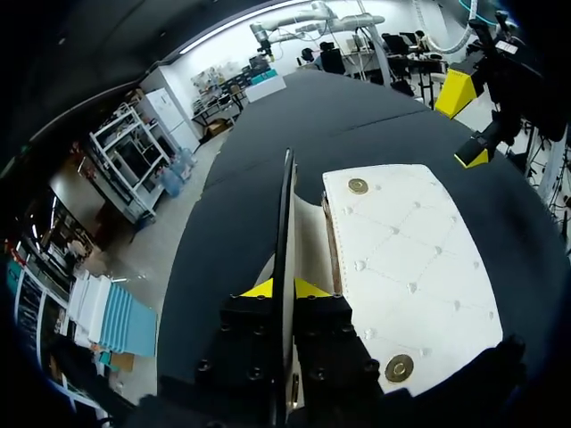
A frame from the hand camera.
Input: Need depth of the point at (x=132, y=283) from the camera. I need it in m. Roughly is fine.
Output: 1.72
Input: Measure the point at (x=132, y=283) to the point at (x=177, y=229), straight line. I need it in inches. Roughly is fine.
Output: 40
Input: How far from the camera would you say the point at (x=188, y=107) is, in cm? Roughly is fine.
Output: 434
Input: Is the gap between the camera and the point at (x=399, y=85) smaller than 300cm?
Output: Yes
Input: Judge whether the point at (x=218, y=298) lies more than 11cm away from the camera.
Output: Yes
